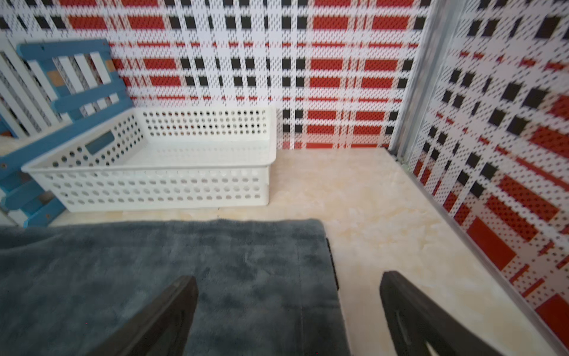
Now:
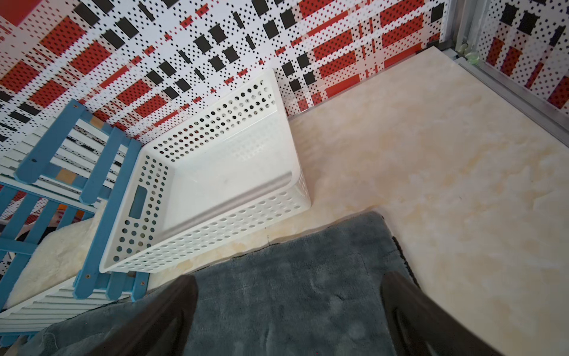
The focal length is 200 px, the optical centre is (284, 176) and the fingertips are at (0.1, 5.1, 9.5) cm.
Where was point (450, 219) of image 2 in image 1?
[370, 242]
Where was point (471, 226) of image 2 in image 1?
[383, 250]
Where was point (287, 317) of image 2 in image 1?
[209, 278]
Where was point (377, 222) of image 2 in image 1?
[318, 224]
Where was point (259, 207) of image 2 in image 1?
[225, 179]
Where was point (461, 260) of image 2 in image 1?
[371, 269]
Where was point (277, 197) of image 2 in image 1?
[247, 174]
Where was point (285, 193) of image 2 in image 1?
[256, 173]
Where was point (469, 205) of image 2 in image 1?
[384, 237]
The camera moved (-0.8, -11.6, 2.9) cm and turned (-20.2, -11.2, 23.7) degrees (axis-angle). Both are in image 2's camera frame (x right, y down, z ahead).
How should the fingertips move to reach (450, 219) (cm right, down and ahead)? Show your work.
Same point in image 1: (370, 242)
Lens distortion: small
With the camera's turn undone = (370, 242) rotated by (20.2, 11.2, -23.7) degrees = (425, 122)
Disparity in y = 122 - 219 = -97 px
Pixels from centre = 122 - 176 = -54 px
Depth = (focal length * move down - pixels from centre * move ahead) / disparity = (200 * (-11.6) - (-54) * 2.9) / (-97) = (-2320 - (-156.6)) / (-97) = -2163.4 / (-97) = 22.3 cm
Right of the camera ≈ 18.6 cm
Down from the camera ≈ 4.5 cm
From the fingertips = (right, down, depth) - fingertips = (18.6, 4.5, 22.3) - (0.1, 5.1, 9.5) = (18.5, -0.6, 12.8) cm
If I closed now, would that point be between the fingertips? no
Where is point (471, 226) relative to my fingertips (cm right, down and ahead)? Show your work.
Same point in image 1: (383, 250)
Lens distortion: small
With the camera's turn undone = (383, 250) rotated by (20.2, 11.2, -23.7) degrees = (442, 124)
Disparity in y = 124 - 226 = -102 px
Pixels from centre = 124 - 176 = -52 px
Depth = (focal length * move down - pixels from centre * move ahead) / disparity = (200 * (-11.6) - (-52) * 2.9) / (-102) = (-2320 - (-150.8)) / (-102) = -2169.2 / (-102) = 21.3 cm
Right of the camera ≈ 20.1 cm
Down from the camera ≈ 5.0 cm
From the fingertips = (right, down, depth) - fingertips = (20.1, 5.0, 21.3) - (0.1, 5.1, 9.5) = (20.0, -0.1, 11.8) cm
If I closed now, would that point be between the fingertips? no
